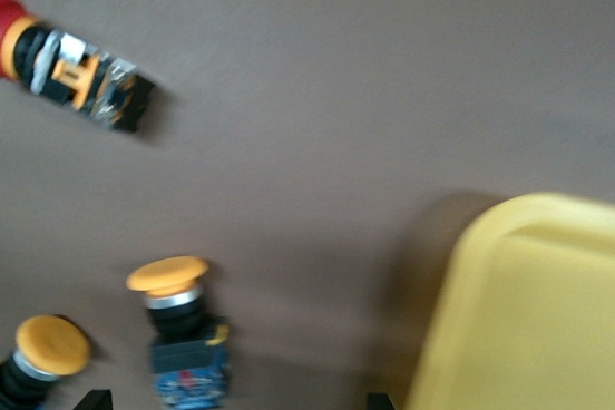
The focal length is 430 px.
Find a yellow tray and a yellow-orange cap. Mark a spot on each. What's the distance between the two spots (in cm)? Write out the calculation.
Yellow tray: at (518, 389), depth ≈ 24.4 cm
Yellow-orange cap: at (52, 344), depth ≈ 22.7 cm
Difference in the image plane ≈ 25.9 cm
Depth difference = 24.4 − 22.7 = 1.7 cm
Distance = √(difference in the image plane² + depth difference²) = √(25.9² + 1.7²) = 26.0 cm
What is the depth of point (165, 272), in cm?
21.8
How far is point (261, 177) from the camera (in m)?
0.228
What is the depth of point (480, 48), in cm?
21.1
